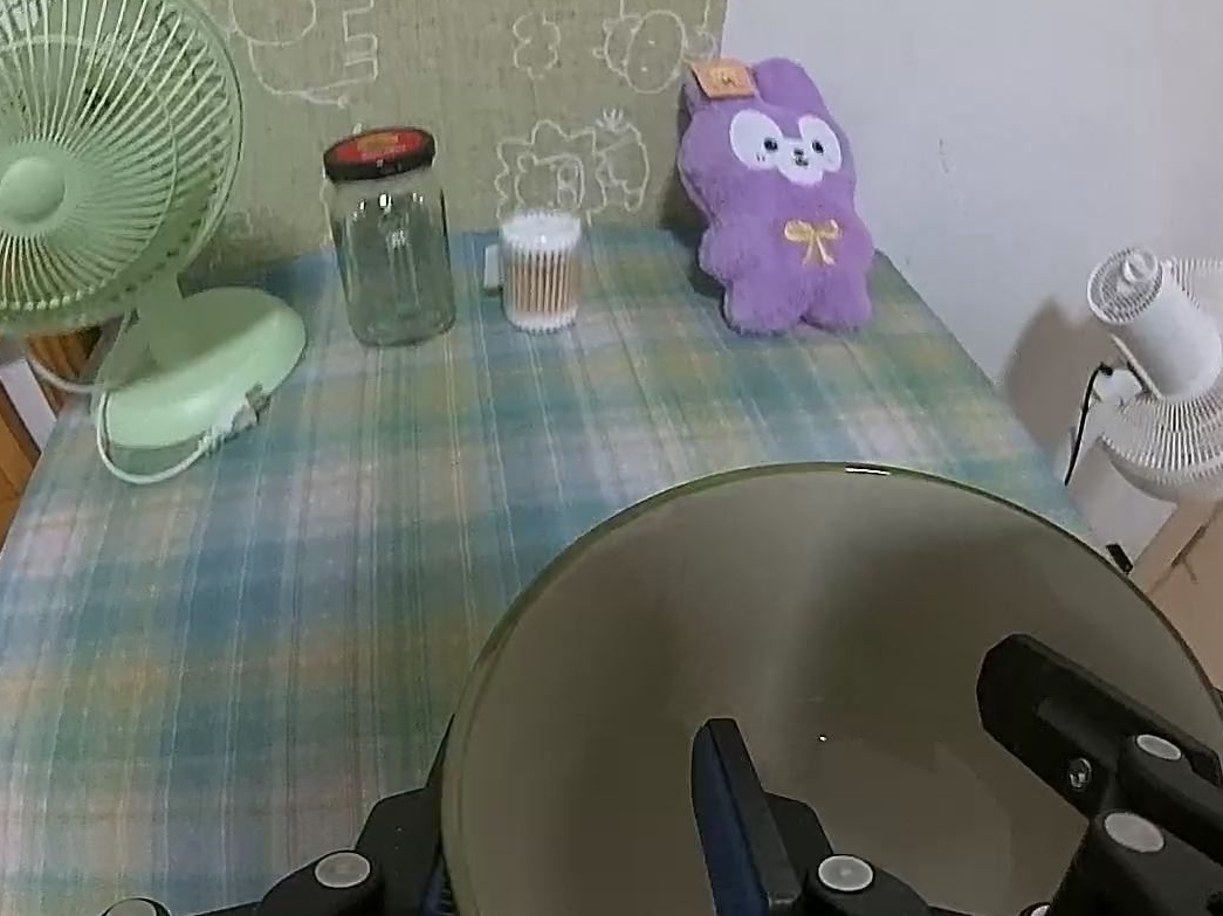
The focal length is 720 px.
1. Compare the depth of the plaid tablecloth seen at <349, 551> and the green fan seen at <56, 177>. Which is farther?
the plaid tablecloth
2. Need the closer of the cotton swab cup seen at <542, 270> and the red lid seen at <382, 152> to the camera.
the red lid
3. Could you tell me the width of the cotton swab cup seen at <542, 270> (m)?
0.05 metres
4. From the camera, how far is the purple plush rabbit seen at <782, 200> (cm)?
45 centimetres
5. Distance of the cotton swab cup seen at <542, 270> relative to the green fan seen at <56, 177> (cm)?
31 centimetres
